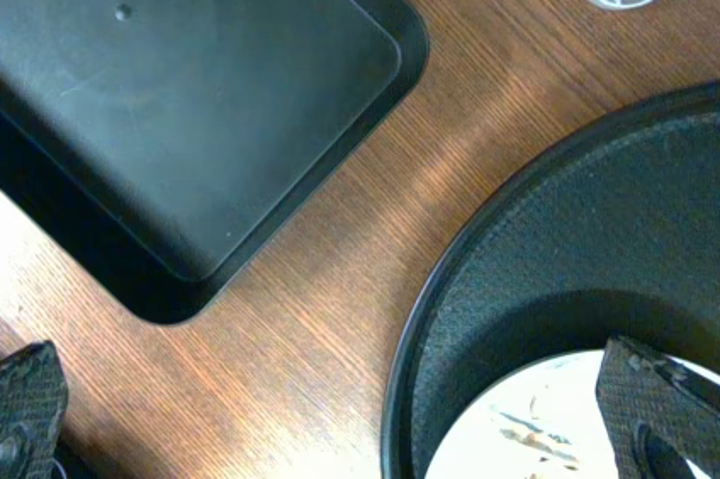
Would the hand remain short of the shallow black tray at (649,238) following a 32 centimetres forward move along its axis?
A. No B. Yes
A
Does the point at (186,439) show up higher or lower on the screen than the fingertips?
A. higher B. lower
B
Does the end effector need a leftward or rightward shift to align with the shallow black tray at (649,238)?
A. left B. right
B
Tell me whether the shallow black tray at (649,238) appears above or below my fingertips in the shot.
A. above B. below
A
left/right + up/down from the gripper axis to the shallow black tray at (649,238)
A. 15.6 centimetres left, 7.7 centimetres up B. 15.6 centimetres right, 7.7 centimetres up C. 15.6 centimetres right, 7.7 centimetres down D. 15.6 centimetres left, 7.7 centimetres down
C
